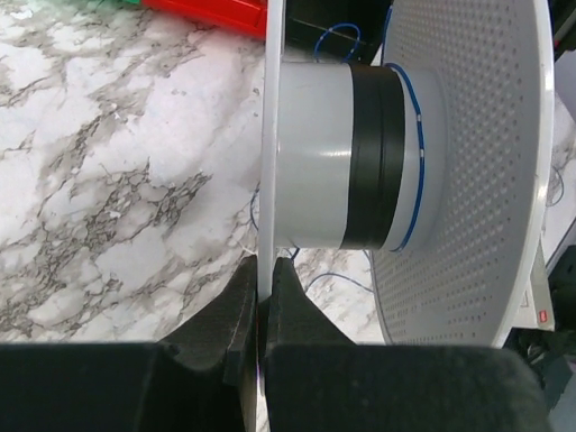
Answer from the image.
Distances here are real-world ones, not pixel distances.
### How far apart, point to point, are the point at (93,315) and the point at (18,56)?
About 218mm

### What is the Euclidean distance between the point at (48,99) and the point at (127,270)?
About 155mm

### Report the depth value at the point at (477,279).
About 128mm

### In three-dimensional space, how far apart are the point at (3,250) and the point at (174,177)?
About 144mm

